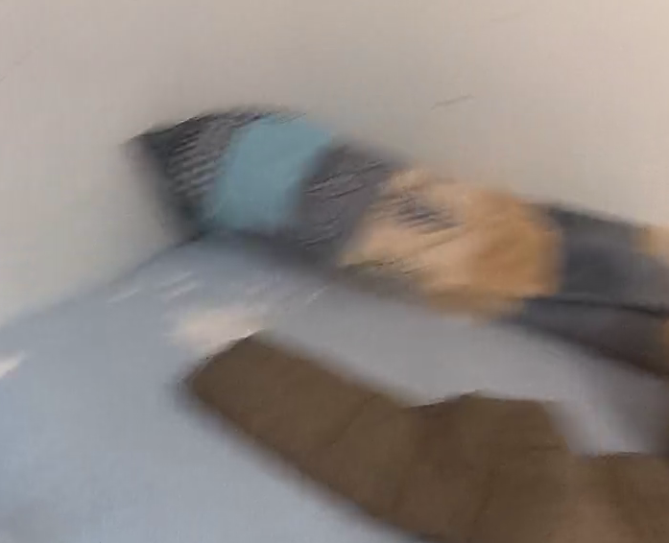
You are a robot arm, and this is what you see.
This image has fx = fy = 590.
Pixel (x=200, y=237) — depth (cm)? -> 99.5 centimeters
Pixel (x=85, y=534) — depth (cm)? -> 35.3 centimeters
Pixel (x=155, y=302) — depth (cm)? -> 72.8 centimeters
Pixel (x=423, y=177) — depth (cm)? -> 91.9 centimeters
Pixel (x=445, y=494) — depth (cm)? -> 40.6 centimeters
